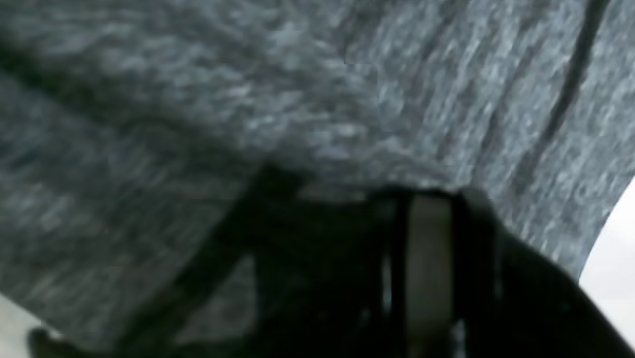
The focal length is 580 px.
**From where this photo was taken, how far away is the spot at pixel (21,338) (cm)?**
approximately 14.8 cm

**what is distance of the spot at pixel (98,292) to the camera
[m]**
approximately 0.129 m

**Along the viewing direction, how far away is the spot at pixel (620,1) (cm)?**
approximately 15.9 cm

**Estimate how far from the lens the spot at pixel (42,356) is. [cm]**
approximately 14.8 cm

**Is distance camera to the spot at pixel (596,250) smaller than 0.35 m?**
yes

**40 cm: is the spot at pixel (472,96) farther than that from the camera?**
no

